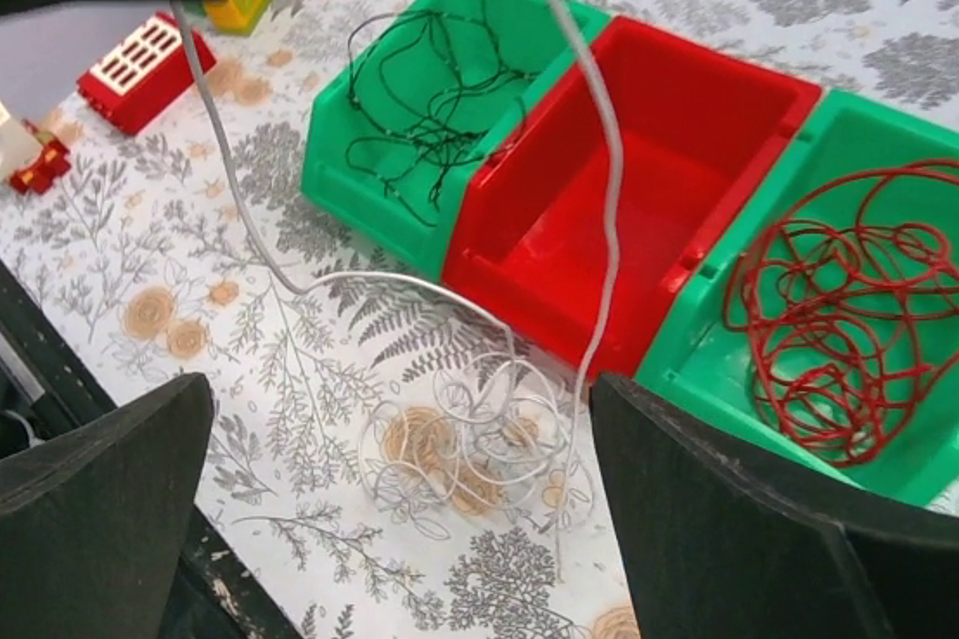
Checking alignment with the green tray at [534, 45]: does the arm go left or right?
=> Right
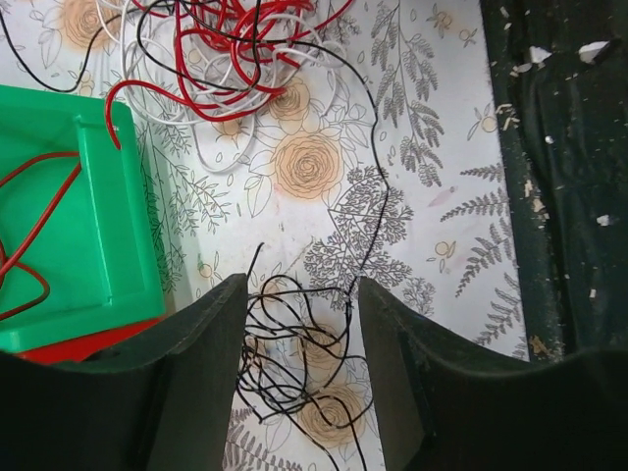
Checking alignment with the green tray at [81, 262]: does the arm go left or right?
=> Left
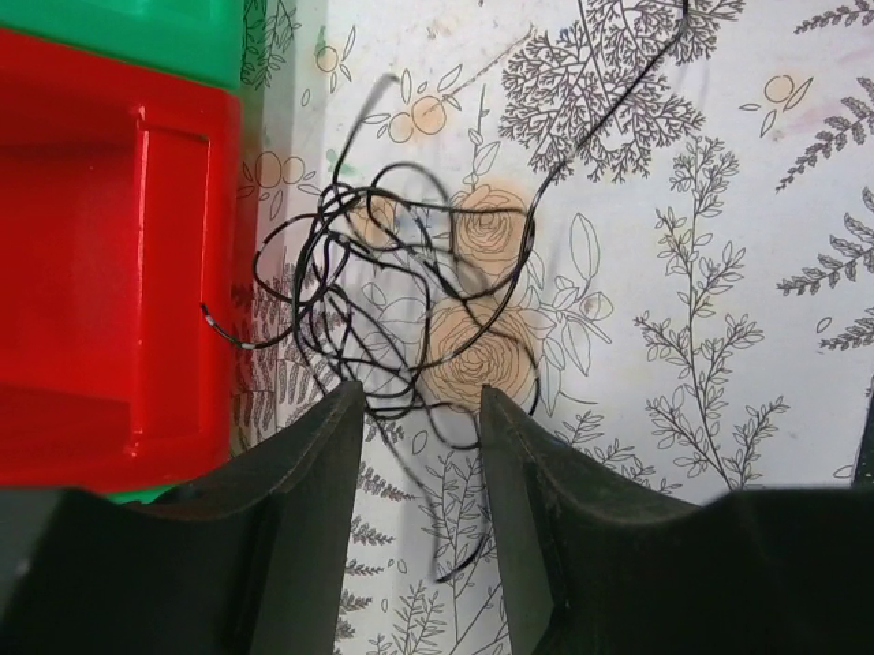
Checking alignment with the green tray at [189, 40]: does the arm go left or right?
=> Left
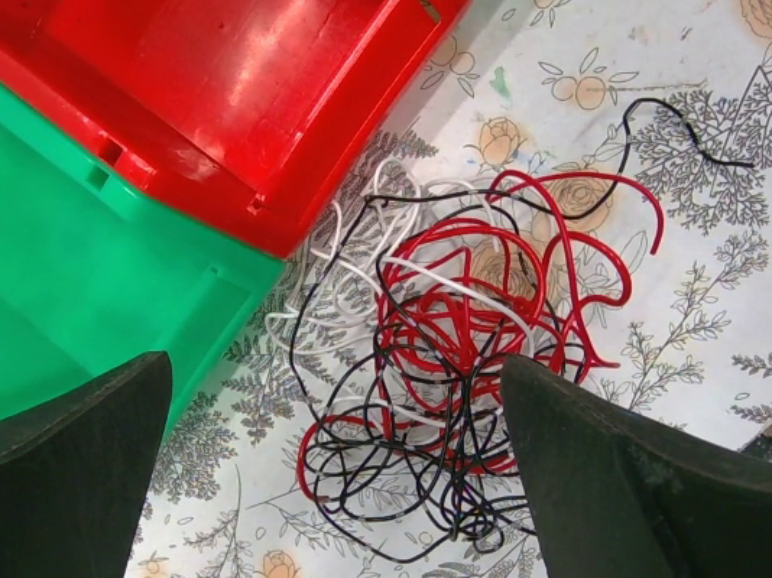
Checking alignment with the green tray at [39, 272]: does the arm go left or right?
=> Left
